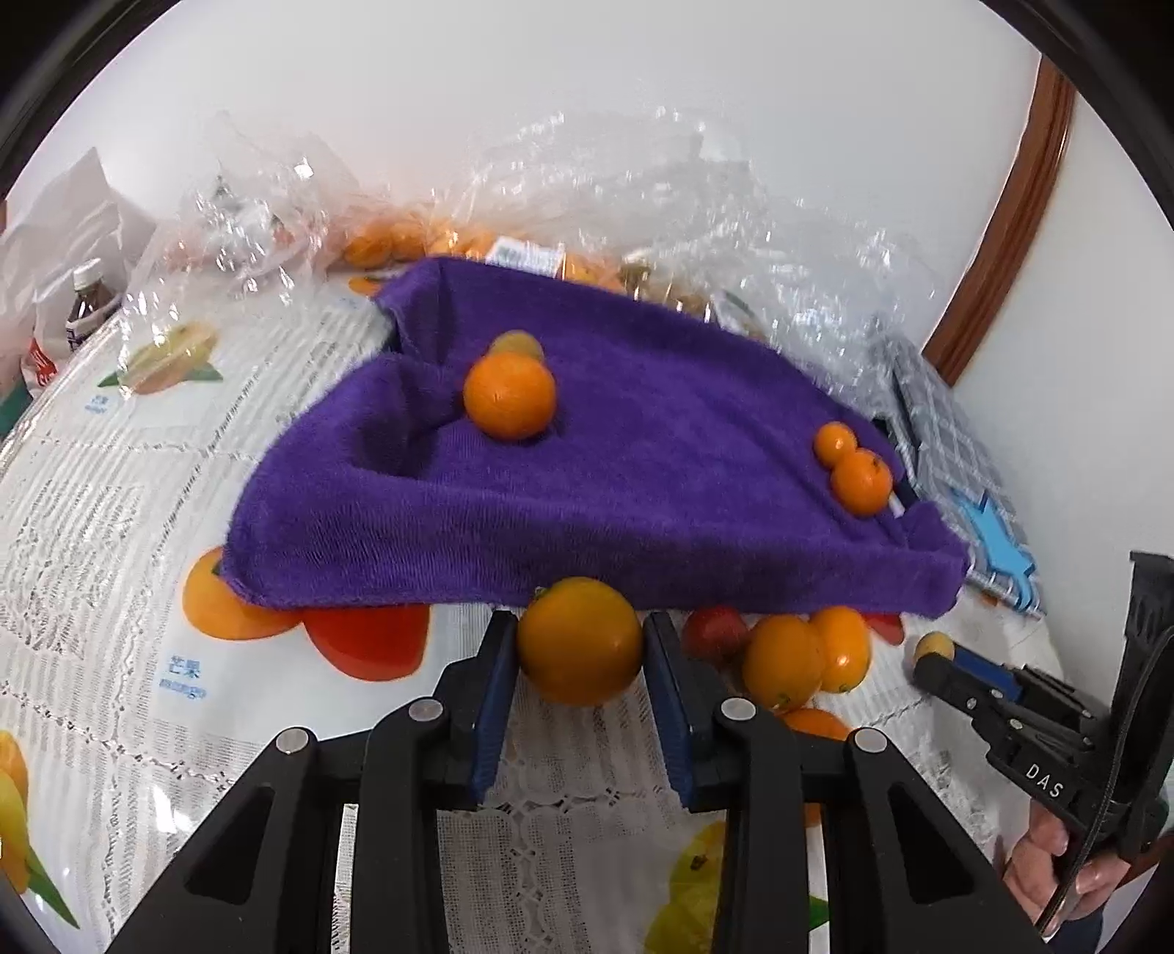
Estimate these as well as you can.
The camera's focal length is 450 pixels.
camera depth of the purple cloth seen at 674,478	21 centimeters
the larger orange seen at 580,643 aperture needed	3 centimeters
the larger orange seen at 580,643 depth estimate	10 centimeters
